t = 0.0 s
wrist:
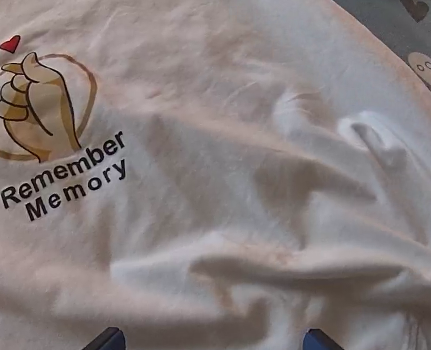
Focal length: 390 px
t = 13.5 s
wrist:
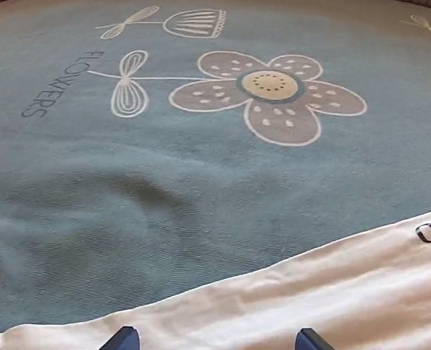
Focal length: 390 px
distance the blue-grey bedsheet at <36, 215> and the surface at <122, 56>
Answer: around 23.8cm
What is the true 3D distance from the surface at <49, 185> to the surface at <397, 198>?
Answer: around 23.8cm
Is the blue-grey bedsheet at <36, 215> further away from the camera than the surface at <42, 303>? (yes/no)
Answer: yes
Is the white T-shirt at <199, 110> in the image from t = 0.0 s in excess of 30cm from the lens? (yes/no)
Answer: no
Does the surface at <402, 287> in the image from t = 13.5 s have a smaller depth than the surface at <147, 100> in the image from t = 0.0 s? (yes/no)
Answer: yes
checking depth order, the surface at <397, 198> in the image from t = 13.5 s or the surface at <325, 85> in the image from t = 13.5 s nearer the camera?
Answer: the surface at <397, 198> in the image from t = 13.5 s
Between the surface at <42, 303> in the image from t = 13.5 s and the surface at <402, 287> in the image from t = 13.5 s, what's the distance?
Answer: around 19.8cm
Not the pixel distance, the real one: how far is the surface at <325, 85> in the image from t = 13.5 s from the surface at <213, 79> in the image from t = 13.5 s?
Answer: around 10.6cm
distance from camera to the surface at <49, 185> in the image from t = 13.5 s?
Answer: around 25.9cm
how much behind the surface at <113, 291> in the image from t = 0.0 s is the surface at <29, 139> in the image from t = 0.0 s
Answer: around 3.4cm
